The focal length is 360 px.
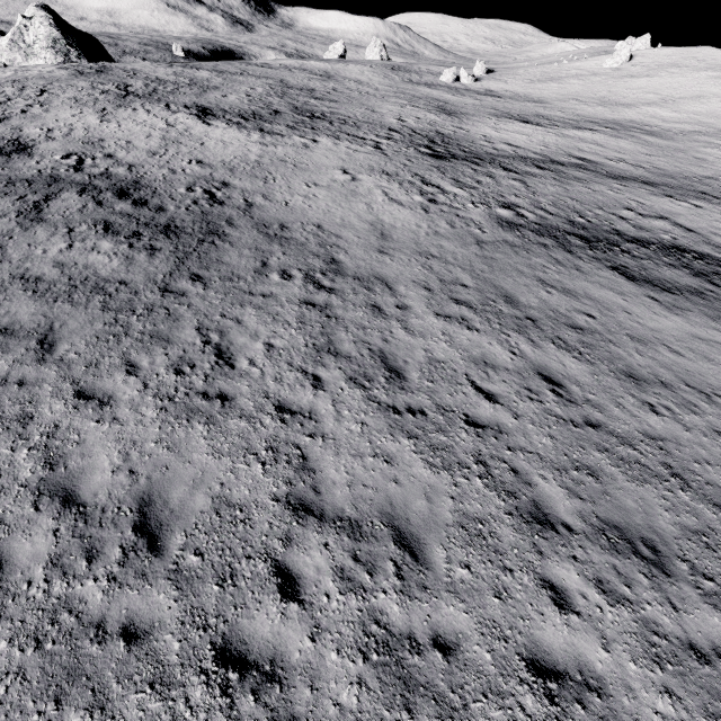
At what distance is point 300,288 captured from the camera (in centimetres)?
1127

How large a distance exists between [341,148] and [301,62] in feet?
205

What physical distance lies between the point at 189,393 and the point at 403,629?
19.4 feet

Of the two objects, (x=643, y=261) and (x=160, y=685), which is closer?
(x=160, y=685)

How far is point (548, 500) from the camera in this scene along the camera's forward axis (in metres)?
6.71

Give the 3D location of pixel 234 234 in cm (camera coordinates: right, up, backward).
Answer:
(-475, 475, -1363)

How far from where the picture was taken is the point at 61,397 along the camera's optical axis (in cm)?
735

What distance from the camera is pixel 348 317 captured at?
34.2 feet

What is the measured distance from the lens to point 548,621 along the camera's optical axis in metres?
5.27

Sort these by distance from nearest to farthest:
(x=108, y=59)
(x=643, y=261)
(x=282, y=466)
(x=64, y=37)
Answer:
(x=282, y=466)
(x=643, y=261)
(x=64, y=37)
(x=108, y=59)

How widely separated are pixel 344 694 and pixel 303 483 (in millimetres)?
2898

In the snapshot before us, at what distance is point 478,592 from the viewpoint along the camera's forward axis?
5461 millimetres

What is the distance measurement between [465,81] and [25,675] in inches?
3392

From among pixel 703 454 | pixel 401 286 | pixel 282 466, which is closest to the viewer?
pixel 282 466

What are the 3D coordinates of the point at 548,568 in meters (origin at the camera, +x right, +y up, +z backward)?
(3.02, -3.35, -5.81)

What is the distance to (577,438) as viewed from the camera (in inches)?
310

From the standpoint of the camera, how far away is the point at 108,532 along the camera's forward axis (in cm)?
557

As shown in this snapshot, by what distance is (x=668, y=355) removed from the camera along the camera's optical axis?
10.6 metres

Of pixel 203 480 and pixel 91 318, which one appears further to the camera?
pixel 91 318

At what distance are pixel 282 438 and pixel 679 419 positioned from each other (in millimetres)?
9328

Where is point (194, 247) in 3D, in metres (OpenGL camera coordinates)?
(-5.81, 3.96, -12.60)

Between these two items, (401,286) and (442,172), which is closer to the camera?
(401,286)

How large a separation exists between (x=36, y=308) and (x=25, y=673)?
27.5ft
